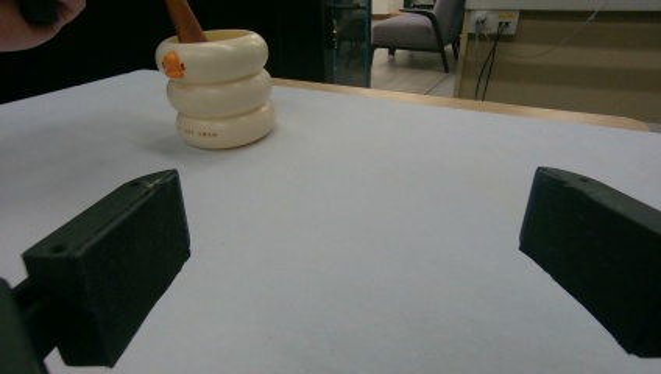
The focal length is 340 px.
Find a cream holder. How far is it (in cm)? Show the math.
Location: (219, 84)
Edge pixels: (167, 94), (270, 83)
Size in the image = √((270 - 167)² + (94 - 83)²) = 104 px
Actual size ≈ 9.5 cm
Distance = focal length × actual size / size in the image = 340 × 9.5 / 104 = 31.1 cm
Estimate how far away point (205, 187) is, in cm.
28.0
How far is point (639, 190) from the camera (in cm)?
24.2
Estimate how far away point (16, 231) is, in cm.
24.1
